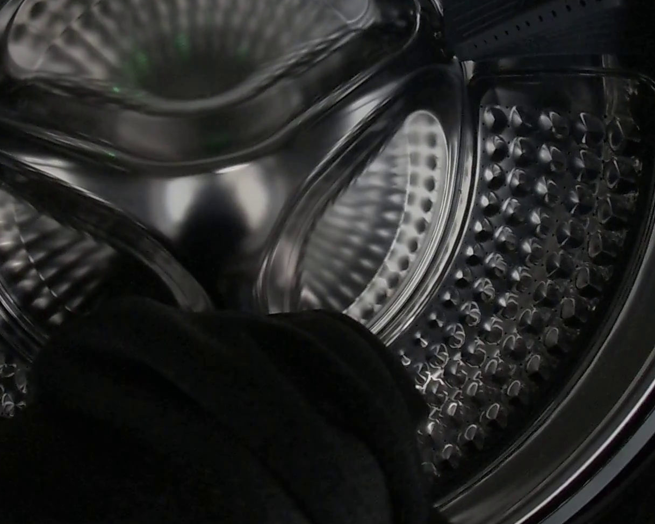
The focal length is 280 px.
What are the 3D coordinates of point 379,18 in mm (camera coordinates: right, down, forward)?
(49, -189, 174)

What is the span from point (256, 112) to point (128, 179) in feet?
0.305

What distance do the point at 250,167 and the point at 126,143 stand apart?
0.082m

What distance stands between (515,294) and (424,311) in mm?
102

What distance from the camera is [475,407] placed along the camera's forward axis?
219mm

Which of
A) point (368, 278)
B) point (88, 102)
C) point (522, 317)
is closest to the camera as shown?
point (88, 102)

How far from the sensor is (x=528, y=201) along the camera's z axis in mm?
217

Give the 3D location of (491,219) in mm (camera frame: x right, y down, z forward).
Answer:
(158, -37, 252)

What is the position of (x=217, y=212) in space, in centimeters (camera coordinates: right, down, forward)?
(-7.0, -3.1, 16.7)

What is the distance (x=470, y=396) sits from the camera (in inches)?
8.98

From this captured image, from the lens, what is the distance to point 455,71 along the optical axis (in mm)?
216

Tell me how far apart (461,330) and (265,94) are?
0.877ft

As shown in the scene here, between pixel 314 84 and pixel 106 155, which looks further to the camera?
pixel 314 84

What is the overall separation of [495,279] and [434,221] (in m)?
0.089

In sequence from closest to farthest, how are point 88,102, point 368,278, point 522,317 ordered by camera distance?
point 88,102
point 522,317
point 368,278

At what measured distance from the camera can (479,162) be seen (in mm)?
251

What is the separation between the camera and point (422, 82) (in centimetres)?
20.6

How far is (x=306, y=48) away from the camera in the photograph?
6.27 inches

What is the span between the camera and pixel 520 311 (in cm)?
22.2

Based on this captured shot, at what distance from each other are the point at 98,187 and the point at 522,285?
1.097ft

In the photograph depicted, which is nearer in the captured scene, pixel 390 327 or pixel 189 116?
pixel 189 116

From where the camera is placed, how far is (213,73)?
0.465 ft

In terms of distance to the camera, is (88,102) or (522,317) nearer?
(88,102)
